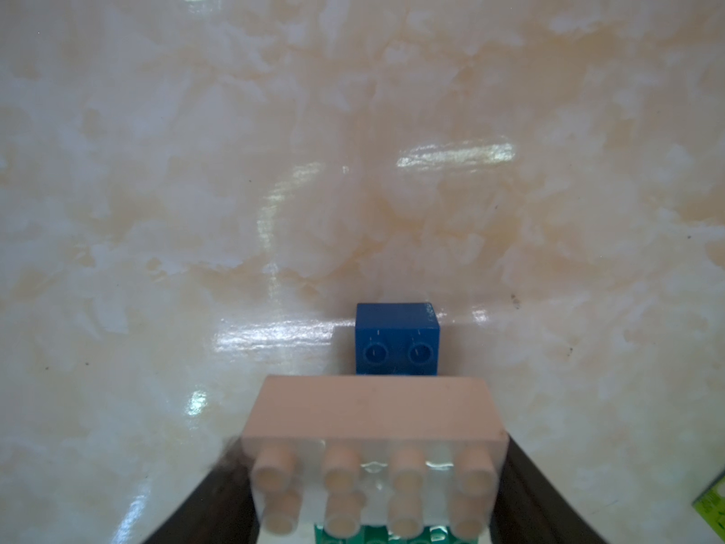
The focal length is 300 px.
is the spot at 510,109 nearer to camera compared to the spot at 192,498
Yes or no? No.
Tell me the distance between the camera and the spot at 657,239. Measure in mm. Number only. 121
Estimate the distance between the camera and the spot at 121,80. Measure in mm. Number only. 106
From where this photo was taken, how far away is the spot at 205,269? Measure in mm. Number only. 127
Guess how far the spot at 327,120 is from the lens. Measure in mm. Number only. 109
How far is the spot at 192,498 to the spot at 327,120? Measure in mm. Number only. 109
